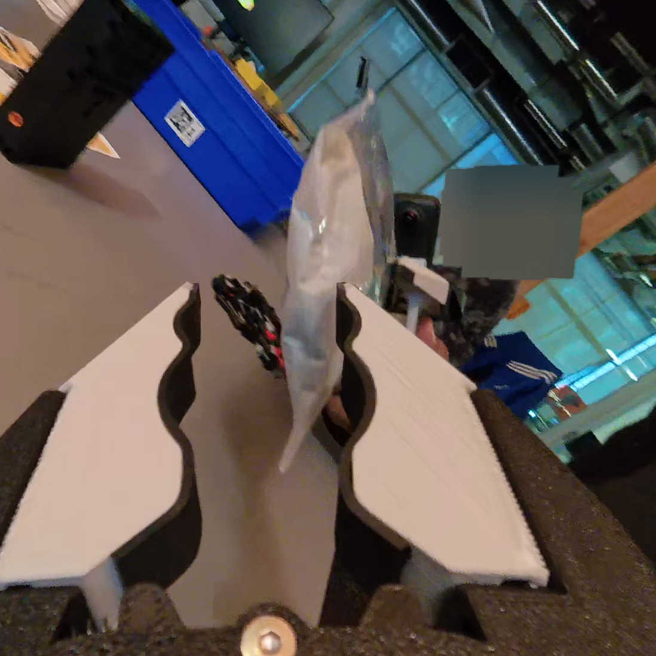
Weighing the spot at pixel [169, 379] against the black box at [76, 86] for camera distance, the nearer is the spot at pixel [169, 379].
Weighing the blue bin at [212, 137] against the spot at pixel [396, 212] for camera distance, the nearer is the spot at pixel [396, 212].
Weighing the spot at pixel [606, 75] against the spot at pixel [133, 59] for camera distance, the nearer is the spot at pixel [133, 59].
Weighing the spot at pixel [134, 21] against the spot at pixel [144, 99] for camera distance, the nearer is the spot at pixel [134, 21].
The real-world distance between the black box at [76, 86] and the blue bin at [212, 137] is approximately 12.7 inches.
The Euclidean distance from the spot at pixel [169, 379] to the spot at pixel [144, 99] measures 22.2 inches.
